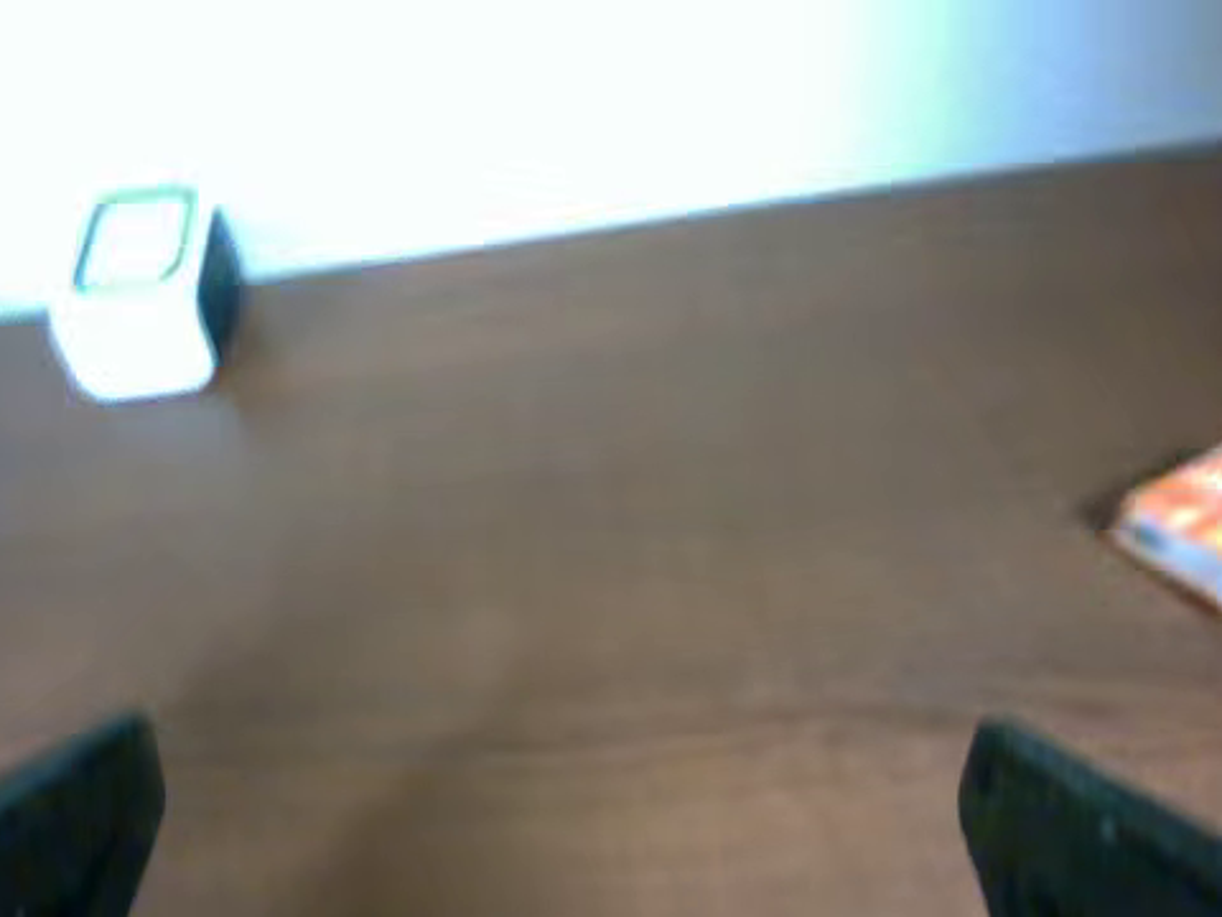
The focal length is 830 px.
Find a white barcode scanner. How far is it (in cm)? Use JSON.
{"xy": [143, 317], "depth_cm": 49.2}
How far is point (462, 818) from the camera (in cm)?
29.1
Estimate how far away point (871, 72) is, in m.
0.553
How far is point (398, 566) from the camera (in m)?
0.387
